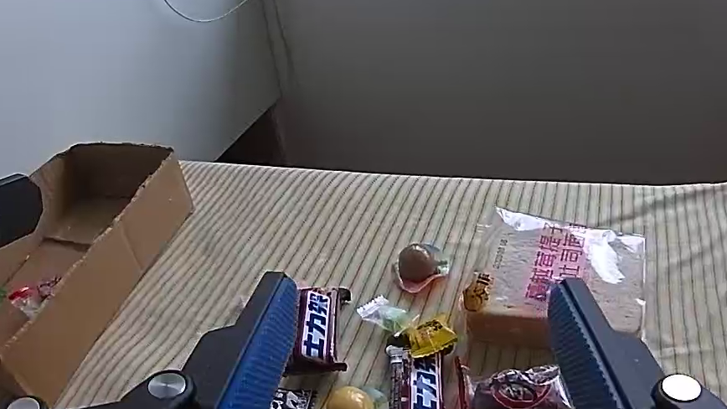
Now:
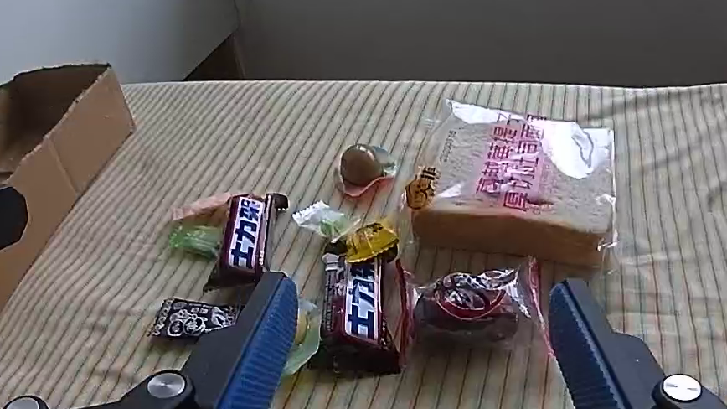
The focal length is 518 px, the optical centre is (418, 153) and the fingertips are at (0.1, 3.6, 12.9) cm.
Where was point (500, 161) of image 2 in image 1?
[546, 268]
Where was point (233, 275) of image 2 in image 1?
[305, 363]
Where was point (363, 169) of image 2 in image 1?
[419, 268]
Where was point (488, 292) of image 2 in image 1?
[536, 387]
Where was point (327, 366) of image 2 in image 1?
out of view
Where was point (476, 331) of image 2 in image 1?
out of view
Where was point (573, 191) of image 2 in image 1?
[608, 295]
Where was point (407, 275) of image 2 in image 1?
[463, 368]
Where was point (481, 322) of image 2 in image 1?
out of view
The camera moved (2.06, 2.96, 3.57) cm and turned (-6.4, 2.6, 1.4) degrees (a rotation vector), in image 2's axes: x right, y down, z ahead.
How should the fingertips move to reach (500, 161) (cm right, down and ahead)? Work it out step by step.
Match in image 1: (546, 268)
Lens distortion: too large to triangulate
Estimated depth ≈ 27.3 cm
Right of the camera = (x - centre x) × depth / focal length = (500 - 418) × 27.3 / 518 = 4.3 cm
Down from the camera = (y - centre y) × depth / focal length = (161 - 153) × 27.3 / 518 = 0.4 cm
From the fingertips = (right, down, depth) - fingertips = (4.3, 0.4, 27.3) - (0.1, 3.6, 12.9) = (4.2, -3.2, 14.4) cm
Between the fingers? no
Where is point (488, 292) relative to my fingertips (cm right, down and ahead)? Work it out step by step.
Match in image 1: (536, 387)
Lens distortion: too large to triangulate
Estimated depth ≈ 21.4 cm
Right of the camera ≈ 3.0 cm
Down from the camera ≈ 5.9 cm
From the fingertips = (right, down, depth) - fingertips = (3.0, 5.9, 21.4) - (0.1, 3.6, 12.9) = (2.9, 2.3, 8.5) cm
Between the fingers? no
